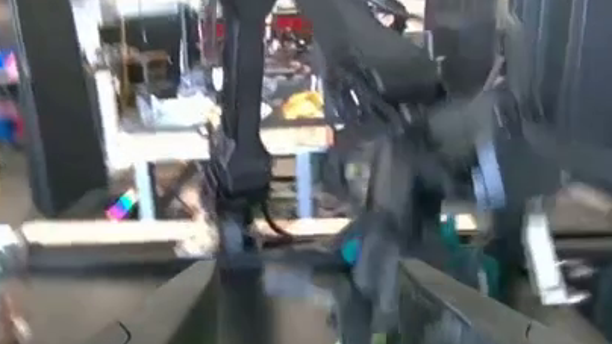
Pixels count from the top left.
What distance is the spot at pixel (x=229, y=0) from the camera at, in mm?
I'd estimate 527 millimeters.
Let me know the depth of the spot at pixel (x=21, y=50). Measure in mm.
Looks like 3140 millimeters.
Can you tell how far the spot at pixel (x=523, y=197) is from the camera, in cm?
The spot at pixel (x=523, y=197) sits about 30.8 centimeters away.
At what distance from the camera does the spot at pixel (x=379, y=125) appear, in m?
Around 0.352 meters.
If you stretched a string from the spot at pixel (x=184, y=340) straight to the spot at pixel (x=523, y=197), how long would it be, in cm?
Estimated: 27.9 centimeters.
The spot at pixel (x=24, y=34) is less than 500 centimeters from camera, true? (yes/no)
yes
